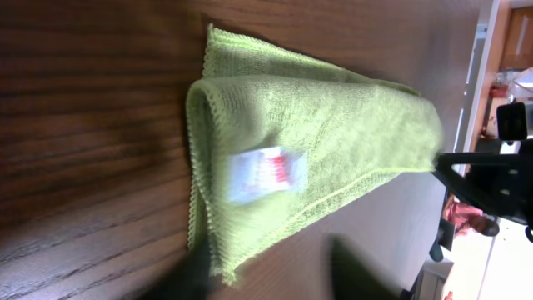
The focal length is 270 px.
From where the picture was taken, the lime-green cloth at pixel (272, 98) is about 12.9 centimeters away.
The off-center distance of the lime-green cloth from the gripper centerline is 0.3 centimeters right.
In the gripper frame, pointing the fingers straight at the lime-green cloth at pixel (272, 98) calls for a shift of 0.3 centimeters right and 3.8 centimeters up.
